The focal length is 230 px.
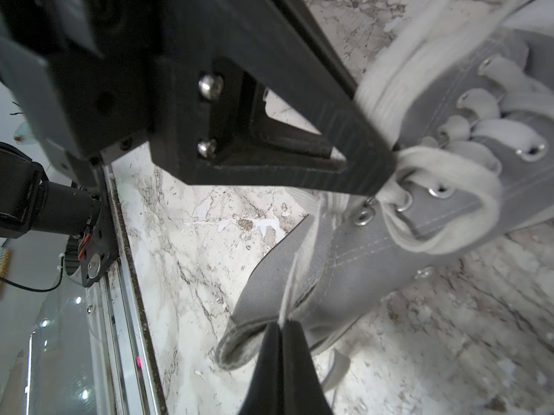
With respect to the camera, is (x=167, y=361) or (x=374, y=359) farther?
(x=167, y=361)

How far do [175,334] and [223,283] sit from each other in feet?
0.24

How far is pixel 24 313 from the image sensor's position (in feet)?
1.36

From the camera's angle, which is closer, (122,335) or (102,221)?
(122,335)

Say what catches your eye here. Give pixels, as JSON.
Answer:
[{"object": "thin lace strand", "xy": [297, 273]}]

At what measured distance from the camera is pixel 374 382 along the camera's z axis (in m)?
0.13

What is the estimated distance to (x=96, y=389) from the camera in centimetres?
25.9

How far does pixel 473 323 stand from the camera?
0.388 ft

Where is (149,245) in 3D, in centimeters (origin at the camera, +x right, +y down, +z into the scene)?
(-15.2, 4.2, 27.8)

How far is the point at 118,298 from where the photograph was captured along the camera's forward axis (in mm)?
280

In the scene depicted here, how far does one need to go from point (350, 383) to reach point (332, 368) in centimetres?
1.2

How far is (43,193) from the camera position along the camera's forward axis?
0.951ft

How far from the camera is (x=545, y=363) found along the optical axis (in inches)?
4.07

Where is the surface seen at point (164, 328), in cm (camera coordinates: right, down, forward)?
(-11.2, 11.3, 23.3)

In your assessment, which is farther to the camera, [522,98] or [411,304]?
[411,304]

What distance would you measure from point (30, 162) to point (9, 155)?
0.73 inches

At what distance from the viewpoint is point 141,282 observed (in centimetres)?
27.1

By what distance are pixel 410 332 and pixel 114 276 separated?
328mm
